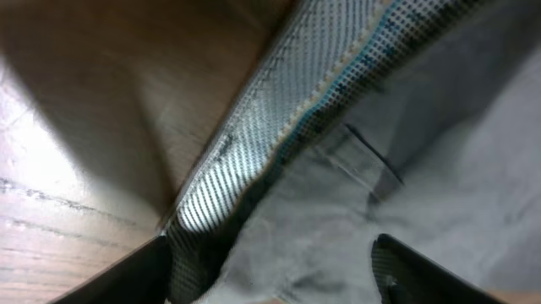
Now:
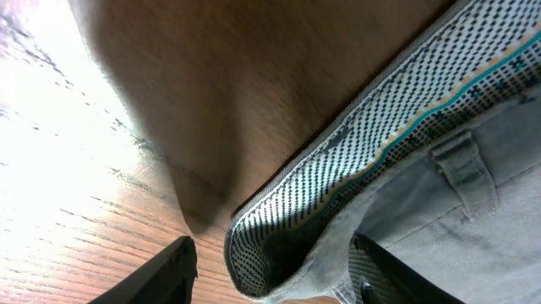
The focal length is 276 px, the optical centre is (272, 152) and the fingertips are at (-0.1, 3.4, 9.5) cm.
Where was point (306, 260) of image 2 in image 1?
[220, 272]
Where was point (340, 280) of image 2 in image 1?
[275, 285]
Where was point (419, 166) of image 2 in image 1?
[311, 165]
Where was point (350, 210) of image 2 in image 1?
[257, 216]
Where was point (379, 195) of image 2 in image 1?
[281, 198]
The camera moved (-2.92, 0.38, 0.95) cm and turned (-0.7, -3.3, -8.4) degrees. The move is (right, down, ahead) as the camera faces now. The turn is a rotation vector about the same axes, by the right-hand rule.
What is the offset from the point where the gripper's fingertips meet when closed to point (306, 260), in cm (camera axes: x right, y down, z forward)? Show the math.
In image 1: (220, 272)
Lens distortion: small
Corrected for the turn = (220, 272) rotated by (0.7, 3.3, 8.4) degrees = (220, 259)
Parallax in x = 220 - 306 = -86 px
Pixels from centre = 220 - 272 = -52 px
Depth = (focal length * move right - pixels from centre * move ahead) / parallax = (276 * (-2.92) - (-52) * 0.95) / (-86) = (-805.92 - (-49.4)) / (-86) = -756.52 / (-86) = 8.8 cm
Right of the camera = (x - centre x) * depth / focal length = (306 - 272) * 8.8 / 276 = 1.1 cm
Down from the camera = (y - centre y) * depth / focal length = (260 - 152) * 8.8 / 276 = 3.4 cm
From the fingertips = (right, down, depth) - fingertips = (1.1, 3.4, 8.8) - (-0.1, 3.4, 9.5) = (1.2, 0.0, -0.7) cm
Between the fingers? yes
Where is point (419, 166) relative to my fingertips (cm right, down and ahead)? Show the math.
In image 1: (311, 165)
Lens distortion: small
Corrected for the turn = (311, 165) rotated by (0.7, 3.3, 8.4) degrees = (325, 169)
Parallax in x = 325 - 419 = -94 px
Pixels from centre = 325 - 272 = 53 px
Depth = (focal length * move right - pixels from centre * move ahead) / parallax = (276 * (-2.92) - 53 * 0.95) / (-94) = (-805.92 - 50.35) / (-94) = -856.27 / (-94) = 9.1 cm
Right of the camera = (x - centre x) * depth / focal length = (419 - 272) * 9.1 / 276 = 4.8 cm
Down from the camera = (y - centre y) * depth / focal length = (166 - 152) * 9.1 / 276 = 0.5 cm
From the fingertips = (right, down, depth) - fingertips = (4.8, 0.5, 9.1) - (-0.1, 3.4, 9.5) = (4.9, -2.9, -0.4) cm
Between the fingers? no
